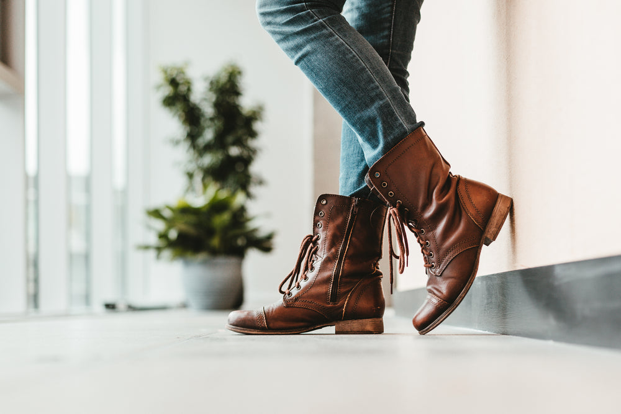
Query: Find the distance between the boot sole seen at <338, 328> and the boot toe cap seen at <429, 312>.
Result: From the boot sole seen at <338, 328> to the boot toe cap seen at <429, 312> it is 20.1 cm.
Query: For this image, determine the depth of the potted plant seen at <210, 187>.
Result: Looking through the camera, the potted plant seen at <210, 187> is about 476.7 cm away.
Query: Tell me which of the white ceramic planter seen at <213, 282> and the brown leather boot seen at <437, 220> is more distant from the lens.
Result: Of the white ceramic planter seen at <213, 282> and the brown leather boot seen at <437, 220>, the more distant from the viewpoint is the white ceramic planter.
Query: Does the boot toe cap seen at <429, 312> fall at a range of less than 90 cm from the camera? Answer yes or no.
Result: No
